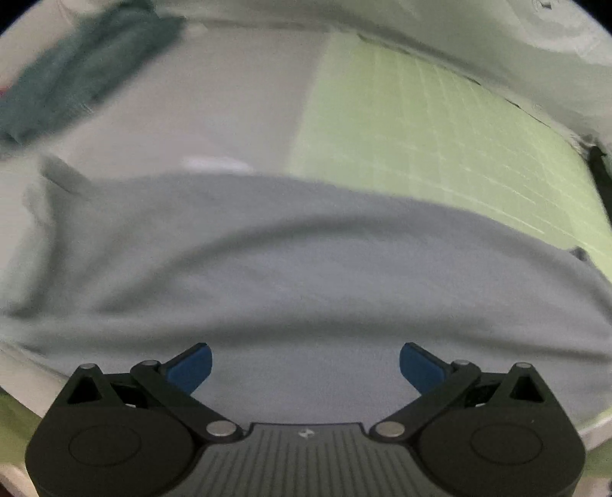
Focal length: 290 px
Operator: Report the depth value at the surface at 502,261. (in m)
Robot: The camera is 0.263 m from the surface at 502,261.
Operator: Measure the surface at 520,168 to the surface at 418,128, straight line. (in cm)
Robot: That's roughly 18.7 cm.
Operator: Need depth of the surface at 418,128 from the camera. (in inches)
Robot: Roughly 12.2 in from the viewpoint.
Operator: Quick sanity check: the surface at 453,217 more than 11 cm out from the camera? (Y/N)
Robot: Y.
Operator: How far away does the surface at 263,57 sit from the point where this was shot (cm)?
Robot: Maybe 32.6 cm.
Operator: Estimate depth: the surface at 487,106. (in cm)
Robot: The surface at 487,106 sits about 38.4 cm away.
